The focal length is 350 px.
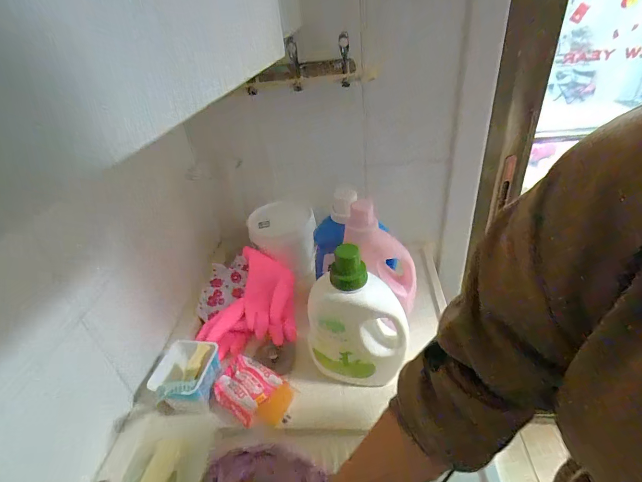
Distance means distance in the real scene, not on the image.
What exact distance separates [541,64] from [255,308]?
77.8 centimetres

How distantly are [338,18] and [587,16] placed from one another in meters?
0.52

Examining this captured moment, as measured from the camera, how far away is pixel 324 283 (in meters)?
0.57

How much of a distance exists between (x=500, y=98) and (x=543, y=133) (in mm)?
180

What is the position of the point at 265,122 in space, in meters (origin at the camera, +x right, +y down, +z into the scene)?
(-0.122, -0.262, 0.777)

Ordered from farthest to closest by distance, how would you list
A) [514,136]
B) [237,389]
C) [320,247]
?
[514,136]
[320,247]
[237,389]

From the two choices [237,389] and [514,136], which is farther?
[514,136]

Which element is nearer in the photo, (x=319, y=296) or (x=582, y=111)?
(x=319, y=296)

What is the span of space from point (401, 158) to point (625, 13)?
1.681 ft

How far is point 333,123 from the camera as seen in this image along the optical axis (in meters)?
0.83

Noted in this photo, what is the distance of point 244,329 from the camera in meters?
0.76

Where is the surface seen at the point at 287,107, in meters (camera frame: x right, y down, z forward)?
(-0.073, -0.291, 0.759)

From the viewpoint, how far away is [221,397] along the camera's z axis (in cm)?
61.9

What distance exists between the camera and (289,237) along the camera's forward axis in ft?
2.78

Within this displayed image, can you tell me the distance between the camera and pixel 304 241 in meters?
0.85

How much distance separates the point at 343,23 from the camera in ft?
2.33

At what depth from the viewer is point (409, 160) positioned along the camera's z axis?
2.873 ft

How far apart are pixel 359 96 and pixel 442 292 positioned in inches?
22.40

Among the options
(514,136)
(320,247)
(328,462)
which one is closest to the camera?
(328,462)

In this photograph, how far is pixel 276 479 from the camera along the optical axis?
53.4 centimetres

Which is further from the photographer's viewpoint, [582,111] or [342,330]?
[582,111]

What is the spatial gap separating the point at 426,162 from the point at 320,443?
670 millimetres

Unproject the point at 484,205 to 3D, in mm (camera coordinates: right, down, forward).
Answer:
(417, -90, 893)
